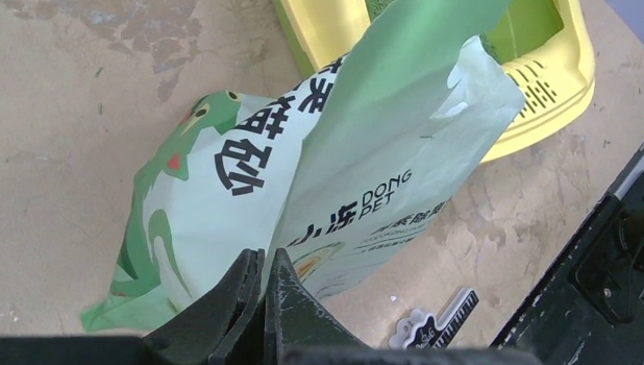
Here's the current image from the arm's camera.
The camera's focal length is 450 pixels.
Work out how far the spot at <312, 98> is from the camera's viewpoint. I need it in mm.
approximately 165 millimeters
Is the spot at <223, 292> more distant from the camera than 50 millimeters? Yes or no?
yes
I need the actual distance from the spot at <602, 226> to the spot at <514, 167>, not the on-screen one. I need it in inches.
approximately 4.8 inches
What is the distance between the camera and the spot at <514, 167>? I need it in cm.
approximately 49.9 centimeters
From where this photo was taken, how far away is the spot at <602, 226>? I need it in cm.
approximately 51.2 centimeters
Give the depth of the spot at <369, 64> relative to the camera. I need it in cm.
approximately 12.2 centimeters
